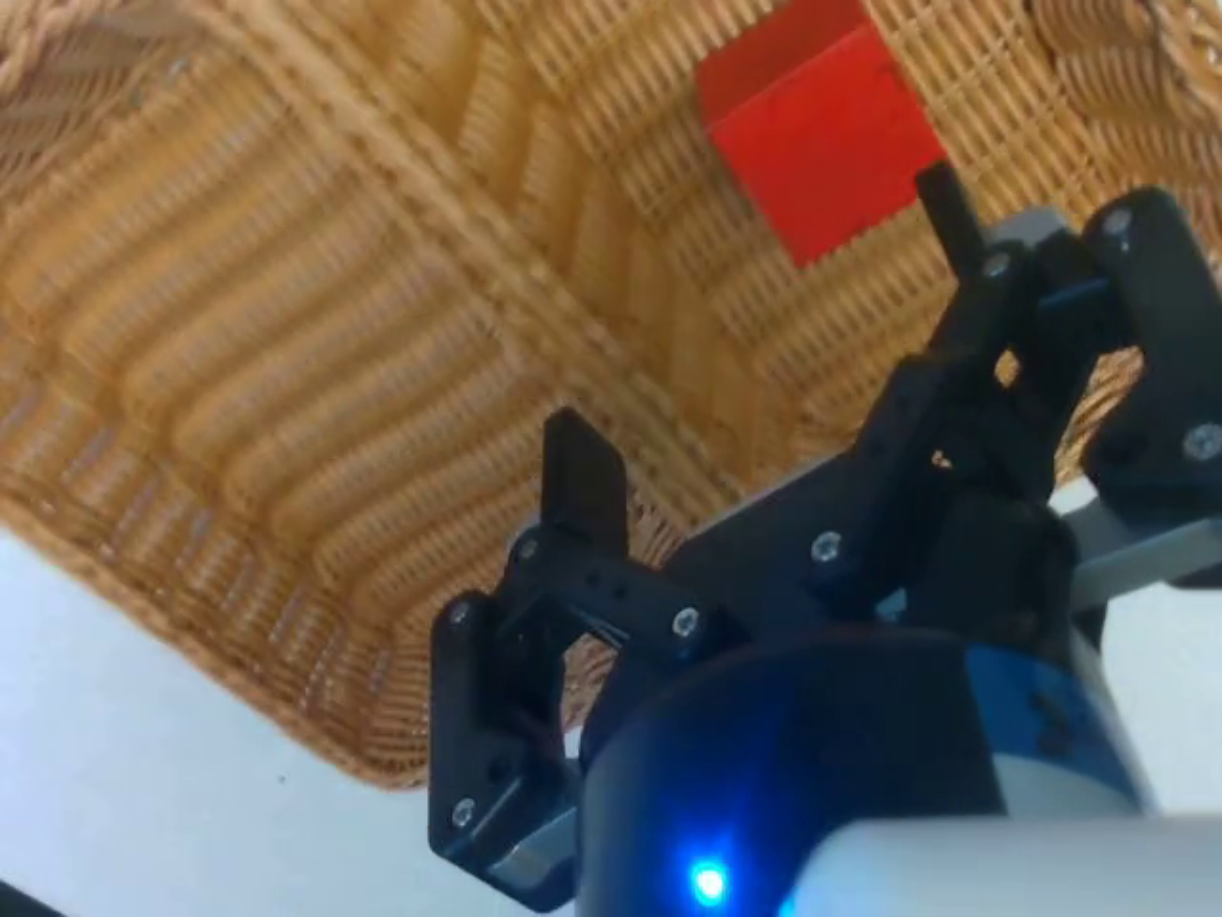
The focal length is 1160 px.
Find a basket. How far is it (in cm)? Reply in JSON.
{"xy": [319, 243], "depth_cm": 39.1}
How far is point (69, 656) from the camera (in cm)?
51.8
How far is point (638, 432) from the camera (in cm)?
36.6
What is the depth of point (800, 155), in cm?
32.1
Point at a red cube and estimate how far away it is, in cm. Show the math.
Pixel: (816, 123)
Endpoints: (736, 171), (900, 73)
Size in pixels = sqrt((900 - 736)^2 + (171 - 73)^2) = 191 px
True size ≈ 4.9 cm
Distance = focal length * true size / size in pixels = 1160 * 4.9 / 191 = 29.8 cm
